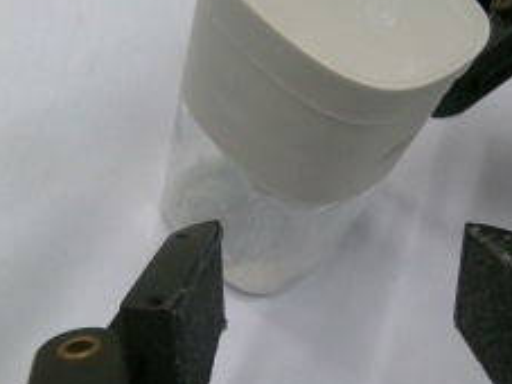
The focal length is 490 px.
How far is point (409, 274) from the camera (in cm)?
24.3
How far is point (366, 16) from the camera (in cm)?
13.8
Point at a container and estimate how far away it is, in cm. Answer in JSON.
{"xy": [323, 66], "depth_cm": 12.5}
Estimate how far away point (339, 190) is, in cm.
15.8
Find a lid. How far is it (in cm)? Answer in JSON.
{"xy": [357, 44], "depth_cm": 13.1}
